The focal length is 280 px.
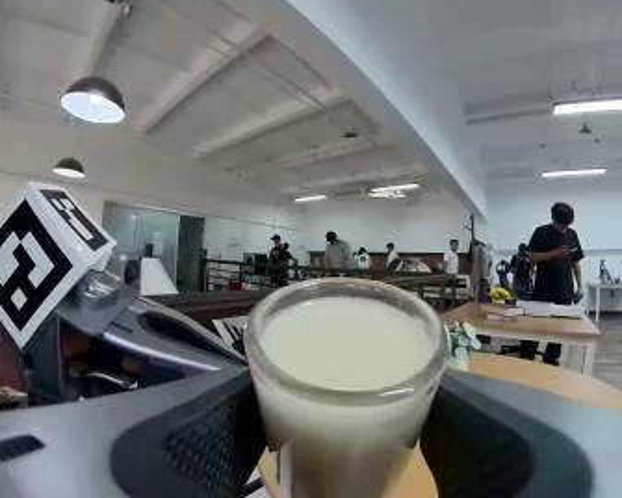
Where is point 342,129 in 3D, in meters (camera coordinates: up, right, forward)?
(2.080, 0.514, 4.603)

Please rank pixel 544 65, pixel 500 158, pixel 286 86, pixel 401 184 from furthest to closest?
pixel 401 184 > pixel 500 158 > pixel 286 86 > pixel 544 65

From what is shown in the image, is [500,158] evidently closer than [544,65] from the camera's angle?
No

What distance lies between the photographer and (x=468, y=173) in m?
3.670

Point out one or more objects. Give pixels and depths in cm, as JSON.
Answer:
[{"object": "cup", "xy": [340, 394], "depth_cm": 5.9}]

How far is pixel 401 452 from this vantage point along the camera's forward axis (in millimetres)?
70

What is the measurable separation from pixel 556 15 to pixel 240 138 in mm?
5178

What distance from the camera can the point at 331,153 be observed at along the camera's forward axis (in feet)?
17.594

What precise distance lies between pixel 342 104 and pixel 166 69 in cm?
266.0

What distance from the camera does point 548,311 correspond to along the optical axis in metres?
1.477

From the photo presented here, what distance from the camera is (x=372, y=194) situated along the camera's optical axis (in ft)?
20.208

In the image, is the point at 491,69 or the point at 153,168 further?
the point at 153,168

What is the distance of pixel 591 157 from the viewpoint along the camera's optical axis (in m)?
3.748

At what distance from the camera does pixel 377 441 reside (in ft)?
0.204

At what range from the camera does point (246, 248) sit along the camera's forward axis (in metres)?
6.698

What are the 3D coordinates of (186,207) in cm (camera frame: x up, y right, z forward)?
(98.8, -302.2, 660.5)

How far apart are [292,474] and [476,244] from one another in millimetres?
3225

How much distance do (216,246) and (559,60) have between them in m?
7.190
